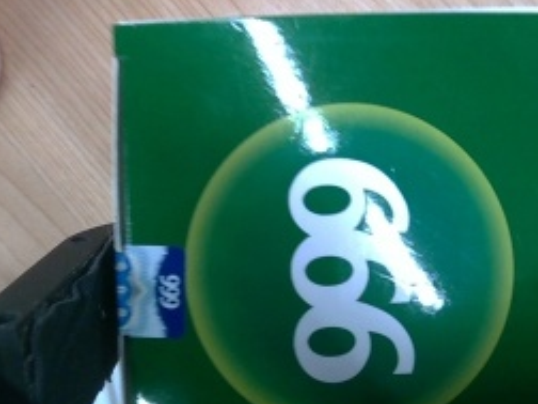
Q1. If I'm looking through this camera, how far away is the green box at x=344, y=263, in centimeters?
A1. 7.8 cm

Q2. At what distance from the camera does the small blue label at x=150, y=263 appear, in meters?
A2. 0.079 m

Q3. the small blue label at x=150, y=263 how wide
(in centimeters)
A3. 1.1 cm

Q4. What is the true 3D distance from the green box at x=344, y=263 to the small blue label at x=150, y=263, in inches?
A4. 1.3 in

